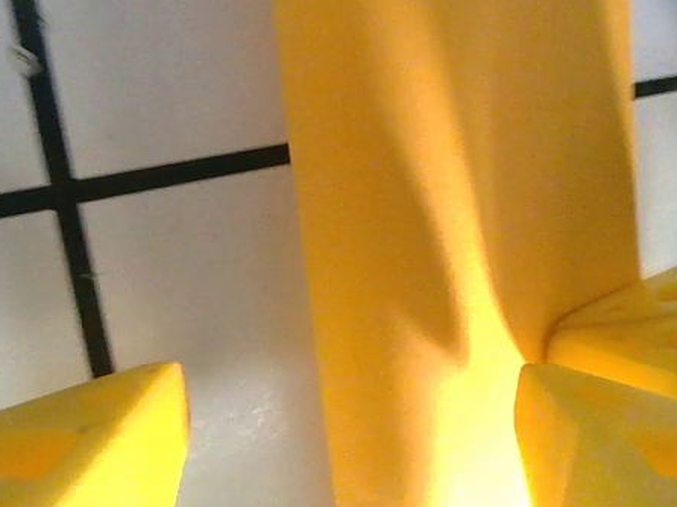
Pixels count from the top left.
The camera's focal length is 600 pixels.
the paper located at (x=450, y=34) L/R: Right.
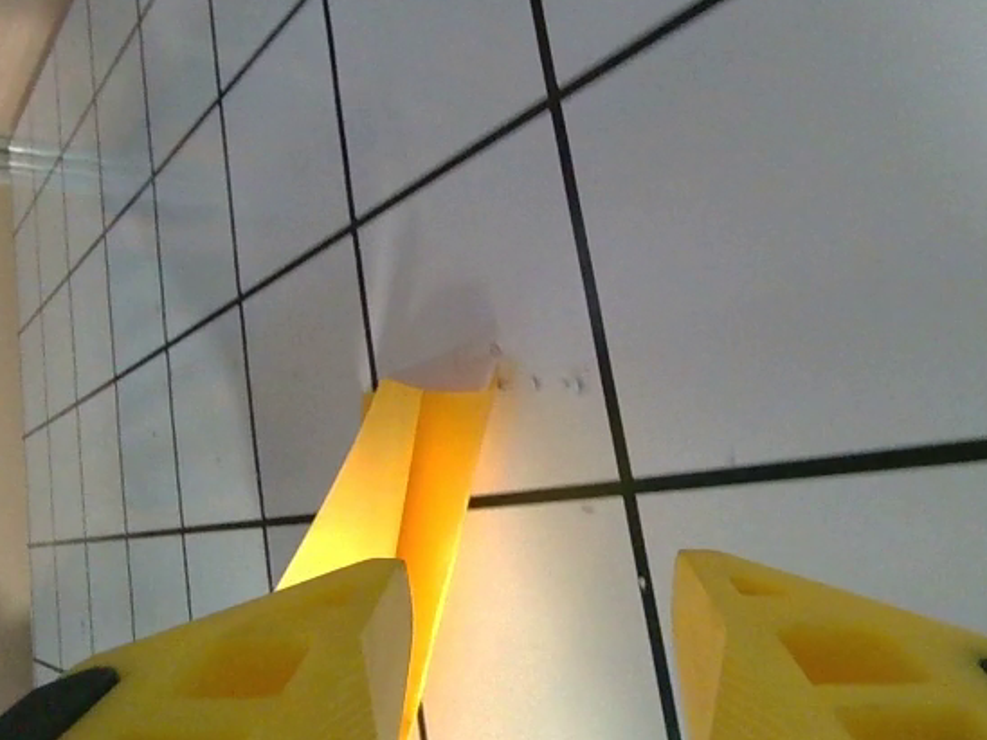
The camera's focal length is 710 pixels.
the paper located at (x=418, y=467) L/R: Left.
